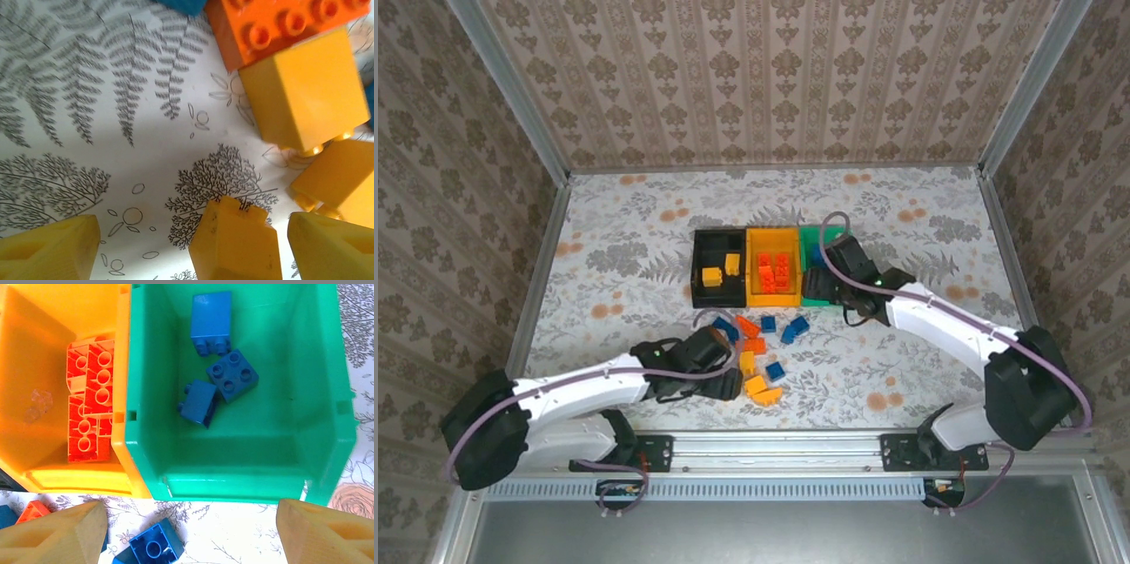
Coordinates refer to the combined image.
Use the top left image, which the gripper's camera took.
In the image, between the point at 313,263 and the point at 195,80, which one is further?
the point at 195,80

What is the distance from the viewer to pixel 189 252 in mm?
116

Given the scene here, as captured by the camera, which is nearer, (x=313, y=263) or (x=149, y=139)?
(x=313, y=263)

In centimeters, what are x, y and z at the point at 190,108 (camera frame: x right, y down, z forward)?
(0.1, -1.5, 10.8)

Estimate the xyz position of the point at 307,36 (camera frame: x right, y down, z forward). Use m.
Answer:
(0.049, -0.043, 0.093)

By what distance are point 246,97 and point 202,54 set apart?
0.097 feet

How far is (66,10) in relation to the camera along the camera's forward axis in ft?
0.306

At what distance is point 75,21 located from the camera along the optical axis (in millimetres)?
94

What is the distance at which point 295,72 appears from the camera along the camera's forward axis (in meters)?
0.082

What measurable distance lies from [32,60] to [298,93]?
0.350 feet

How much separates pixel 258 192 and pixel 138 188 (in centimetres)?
6.2

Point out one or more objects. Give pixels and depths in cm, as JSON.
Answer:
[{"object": "smooth yellow brick", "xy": [234, 246], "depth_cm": 9.0}]

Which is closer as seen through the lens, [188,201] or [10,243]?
[10,243]

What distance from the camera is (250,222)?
3.93 inches

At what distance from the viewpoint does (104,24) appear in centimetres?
9.6

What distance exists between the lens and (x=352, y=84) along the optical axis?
0.283ft

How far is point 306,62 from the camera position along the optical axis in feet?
0.269
